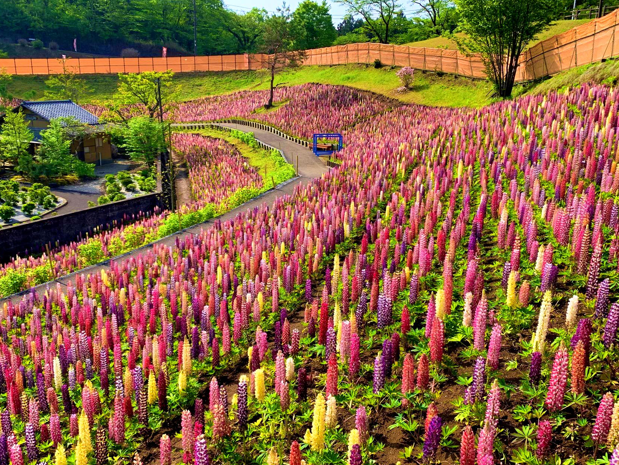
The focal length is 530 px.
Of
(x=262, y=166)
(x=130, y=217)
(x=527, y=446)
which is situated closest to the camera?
(x=527, y=446)

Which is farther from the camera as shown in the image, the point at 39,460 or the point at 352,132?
the point at 352,132

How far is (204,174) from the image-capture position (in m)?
40.1

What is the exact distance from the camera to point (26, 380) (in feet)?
34.3

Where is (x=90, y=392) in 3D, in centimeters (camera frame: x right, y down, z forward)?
(-342, 250, 838)

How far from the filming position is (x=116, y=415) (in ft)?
24.9

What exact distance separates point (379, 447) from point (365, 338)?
2.69 m

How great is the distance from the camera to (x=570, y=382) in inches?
241

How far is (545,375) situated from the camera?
6.56m

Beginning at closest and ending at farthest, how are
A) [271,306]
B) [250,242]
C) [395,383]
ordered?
[395,383] < [271,306] < [250,242]

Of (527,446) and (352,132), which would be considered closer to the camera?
(527,446)

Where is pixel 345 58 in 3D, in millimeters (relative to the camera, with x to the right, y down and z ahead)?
(4741, -22906, 70794)

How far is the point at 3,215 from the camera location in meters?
31.8

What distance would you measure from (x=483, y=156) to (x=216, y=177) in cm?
2529

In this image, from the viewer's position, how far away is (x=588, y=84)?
25.1m

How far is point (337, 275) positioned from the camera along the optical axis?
10587 millimetres

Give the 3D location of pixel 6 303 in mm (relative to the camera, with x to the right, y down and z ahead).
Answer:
(-8972, 2104, 15975)

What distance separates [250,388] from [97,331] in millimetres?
5454

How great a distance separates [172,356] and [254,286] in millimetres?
2285

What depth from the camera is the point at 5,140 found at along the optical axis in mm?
45128

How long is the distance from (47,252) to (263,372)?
22.5 m

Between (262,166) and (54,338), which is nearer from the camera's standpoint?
(54,338)

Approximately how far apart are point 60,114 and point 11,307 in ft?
133
